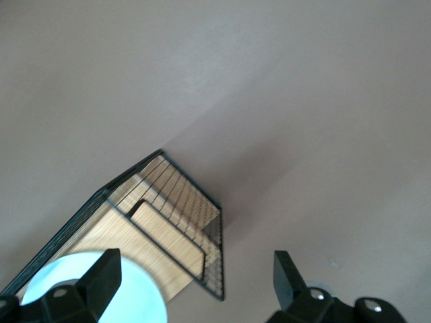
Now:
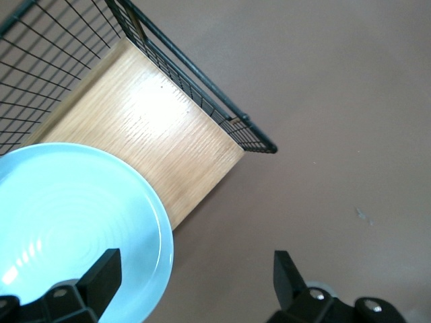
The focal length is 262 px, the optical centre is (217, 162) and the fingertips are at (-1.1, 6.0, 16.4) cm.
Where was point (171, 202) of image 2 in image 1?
[167, 283]
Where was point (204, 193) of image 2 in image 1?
[189, 280]
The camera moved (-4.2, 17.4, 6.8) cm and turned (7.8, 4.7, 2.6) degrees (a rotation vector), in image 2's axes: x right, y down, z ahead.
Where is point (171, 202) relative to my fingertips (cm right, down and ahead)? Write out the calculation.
Same point in image 1: (167, 283)
Lens distortion: small
With the camera's turn undone = (167, 283) rotated by (-7.8, -4.7, -2.6) degrees = (146, 335)
Parallax in y = 335 - 202 = 133 px
Pixels from centre = 335 - 162 = 173 px
Depth = (focal length · move down - pixels from centre · move ahead) / parallax = (262 · 17.4 - 173 · 6.8) / 133 = (4558.8 - 1176.4) / 133 = 3382.4 / 133 = 25.4 cm
Right of the camera = (x - centre x) · depth / focal length = (171 - 217) · 25.4 / 262 = -4.5 cm
Down from the camera = (y - centre y) · depth / focal length = (202 - 162) · 25.4 / 262 = 3.9 cm
From the fingertips = (right, down, depth) - fingertips = (-4.5, 3.9, 25.4) - (-1.1, 6.0, 16.4) = (-3.4, -2.1, 9.0) cm
Would the fingertips close on that exact spot? no
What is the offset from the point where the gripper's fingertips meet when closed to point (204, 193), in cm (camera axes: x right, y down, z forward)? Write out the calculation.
Same point in image 1: (189, 280)
Lens distortion: small
With the camera's turn undone = (189, 280) rotated by (-7.8, -4.7, -2.6) degrees = (171, 330)
Parallax in y = 330 - 193 = 137 px
Pixels from centre = 330 - 162 = 168 px
Depth = (focal length · move down - pixels from centre · move ahead) / parallax = (262 · 17.4 - 168 · 6.8) / 137 = (4558.8 - 1142.4) / 137 = 3416.4 / 137 = 24.9 cm
Right of the camera = (x - centre x) · depth / focal length = (204 - 217) · 24.9 / 262 = -1.2 cm
Down from the camera = (y - centre y) · depth / focal length = (193 - 162) · 24.9 / 262 = 2.9 cm
From the fingertips = (right, down, depth) - fingertips = (-1.2, 2.9, 24.9) - (-1.1, 6.0, 16.4) = (-0.1, -3.1, 8.5) cm
Would the fingertips close on that exact spot? no
